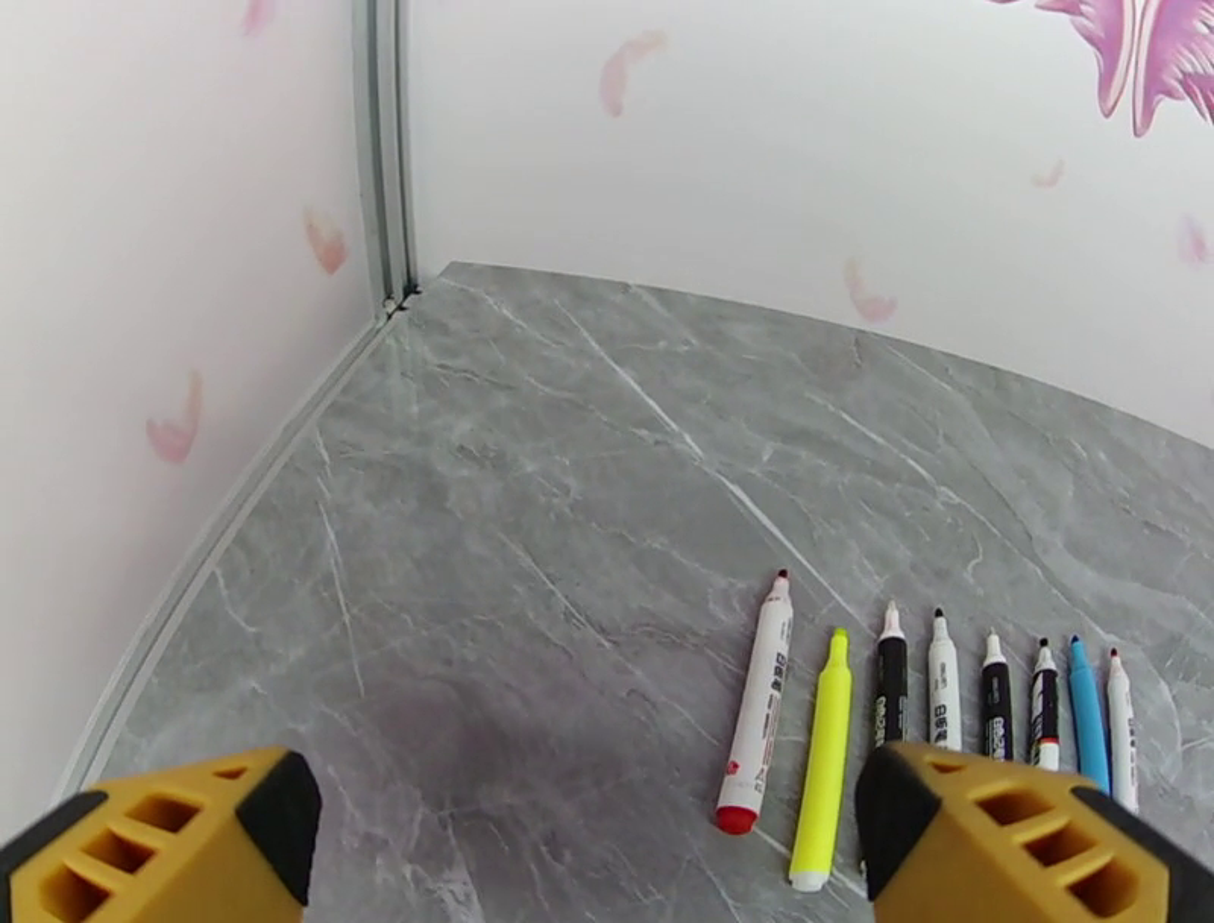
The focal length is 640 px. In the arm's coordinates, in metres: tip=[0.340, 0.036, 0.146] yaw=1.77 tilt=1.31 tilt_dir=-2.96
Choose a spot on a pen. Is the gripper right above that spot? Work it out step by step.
Pen: at (739, 802)
Where the gripper would land: (572, 909)
Gap right in the image: about 0.060 m
Gap up in the image: about 0.038 m
Image right, in the arm's axes = (cos(yaw), sin(yaw)) = (cos(1.77), sin(1.77)) = (-0.198, 0.980)
Image up, in the arm's axes = (-sin(yaw), cos(yaw)) = (-0.980, -0.198)
Move = gap right * image right + gap up * image up = 0.060 * (-0.198, 0.980) + 0.038 * (-0.980, -0.198) = (-0.049, 0.051) m
Goal = tip + move = (0.340, 0.036) + (-0.049, 0.051) = (0.291, 0.087) m
Distance to move = sqrt((-0.049)^2 + 0.051^2) = 0.071 m
Lined up (within 0.02 m)? 0.071 >= 0.02, so no
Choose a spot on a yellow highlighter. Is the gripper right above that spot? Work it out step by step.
Yellow highlighter: at (811, 863)
Where the gripper would land: (572, 909)
Gap right in the image: about 0.085 m
Gap up in the image: about 0.010 m
Image right, in the arm's axes = (cos(yaw), sin(yaw)) = (cos(1.77), sin(1.77)) = (-0.198, 0.980)
Image up, in the arm's axes = (-sin(yaw), cos(yaw)) = (-0.980, -0.198)
Move = gap right * image right + gap up * image up = 0.085 * (-0.198, 0.980) + 0.010 * (-0.980, -0.198) = (-0.027, 0.081) m
Goal = tip + move = (0.340, 0.036) + (-0.027, 0.081) = (0.313, 0.117) m
Distance to move = sqrt((-0.027)^2 + 0.081^2) = 0.085 m
Lined up (within 0.02 m)? 0.085 >= 0.02, so no
